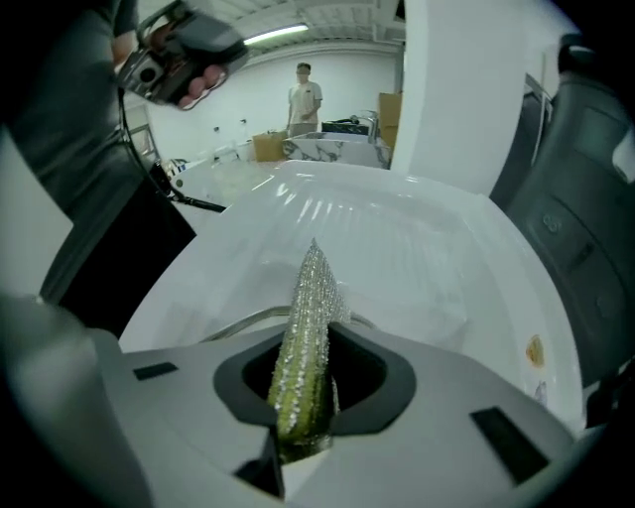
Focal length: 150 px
Input: Checking: how far is the point at 387,279 from my camera right now?
Output: 19.4 centimeters
Input: Checking: how far is the point at 193,143 from my camera right now?
Output: 252.0 centimeters
Input: Checking: how far is the point at 418,186 from my camera right now?
Output: 25.2 centimeters
Input: Checking: how far is the point at 432,258 from my camera right now?
Output: 20.6 centimeters
